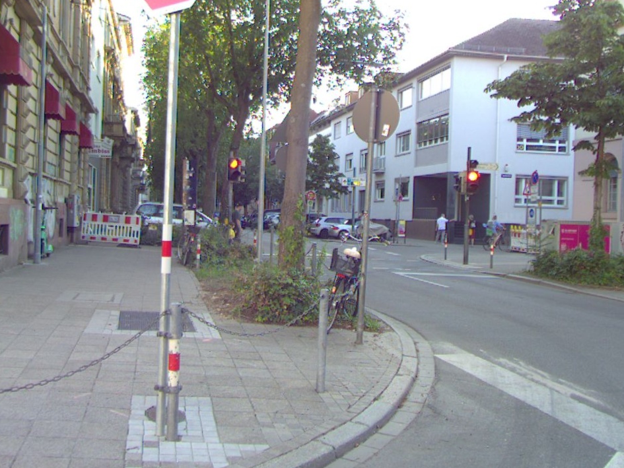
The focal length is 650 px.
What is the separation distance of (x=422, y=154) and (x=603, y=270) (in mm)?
25812

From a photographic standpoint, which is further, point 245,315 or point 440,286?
point 440,286

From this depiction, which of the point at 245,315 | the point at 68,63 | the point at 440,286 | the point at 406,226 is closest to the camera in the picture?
the point at 245,315

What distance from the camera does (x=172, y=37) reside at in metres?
4.06

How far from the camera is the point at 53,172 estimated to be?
18.5 meters

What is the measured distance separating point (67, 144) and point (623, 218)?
18.0m

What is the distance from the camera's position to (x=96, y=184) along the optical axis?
3418 cm

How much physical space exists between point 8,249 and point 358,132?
8081mm

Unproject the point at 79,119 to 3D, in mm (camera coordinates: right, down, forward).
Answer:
(-8653, -4076, 23255)

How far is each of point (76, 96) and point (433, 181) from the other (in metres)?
27.3

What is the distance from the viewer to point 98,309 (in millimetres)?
7914

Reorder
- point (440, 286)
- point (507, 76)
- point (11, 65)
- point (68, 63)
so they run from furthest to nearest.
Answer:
point (68, 63), point (507, 76), point (440, 286), point (11, 65)

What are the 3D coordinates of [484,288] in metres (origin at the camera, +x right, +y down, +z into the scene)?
(3.65, 1.13, 14.56)

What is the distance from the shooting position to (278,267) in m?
8.52

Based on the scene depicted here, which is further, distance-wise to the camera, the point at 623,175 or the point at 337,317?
the point at 623,175

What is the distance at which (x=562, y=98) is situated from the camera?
17.7 m

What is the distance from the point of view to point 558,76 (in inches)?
685

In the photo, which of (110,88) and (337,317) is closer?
(337,317)

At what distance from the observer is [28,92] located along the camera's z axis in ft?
47.6

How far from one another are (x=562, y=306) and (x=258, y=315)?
655 centimetres

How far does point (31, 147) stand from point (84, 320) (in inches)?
373

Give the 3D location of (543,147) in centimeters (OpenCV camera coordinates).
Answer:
(1360, -497, 4031)

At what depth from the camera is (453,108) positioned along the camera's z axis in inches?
1526
